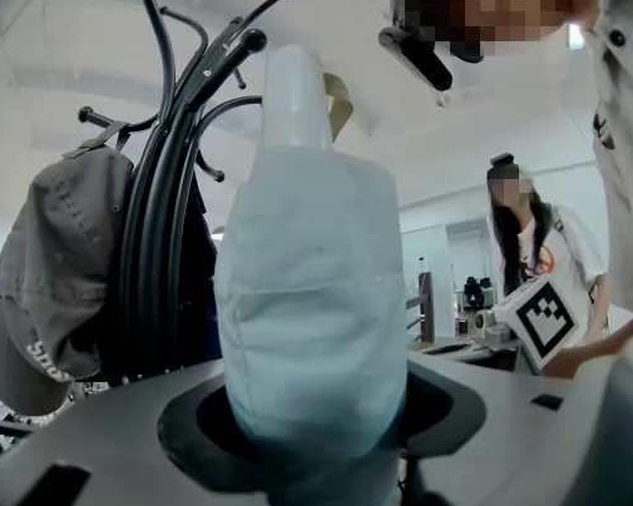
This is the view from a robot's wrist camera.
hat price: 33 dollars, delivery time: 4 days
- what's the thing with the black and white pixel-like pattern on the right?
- it's a square fiducial marker, the kind cameras use for tracking.
- How far into the scene is the black coat stand @ (168,211), counting from the camera?
- 15.5 centimetres
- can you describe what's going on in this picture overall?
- it's a close-up wide view inside a bright white room, with a pale bluish fabric-looking object in the middle and a black rack with curved hooks on the left. on the right there's a person with long dark hair in a white t-shirt, and part of another person is at the top right edge. a black and white square marker is visible near them too.
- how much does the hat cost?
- the hat costs 33 dollars.
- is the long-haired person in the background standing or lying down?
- they look upright, not lying down.
